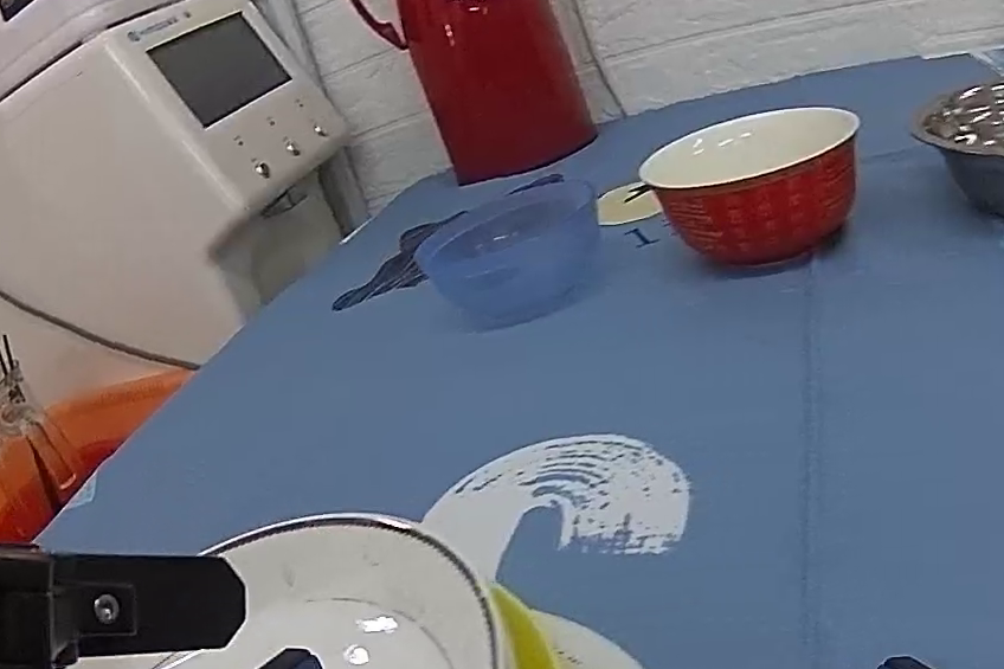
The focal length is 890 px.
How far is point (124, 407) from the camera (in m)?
0.848
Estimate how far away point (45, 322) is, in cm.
82.6
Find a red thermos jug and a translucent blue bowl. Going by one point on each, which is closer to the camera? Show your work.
Red thermos jug: pixel (486, 43), depth ≈ 70.8 cm
Translucent blue bowl: pixel (525, 251), depth ≈ 42.1 cm
Depths: 42.1 < 70.8
Closer: translucent blue bowl
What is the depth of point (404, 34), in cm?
73.4
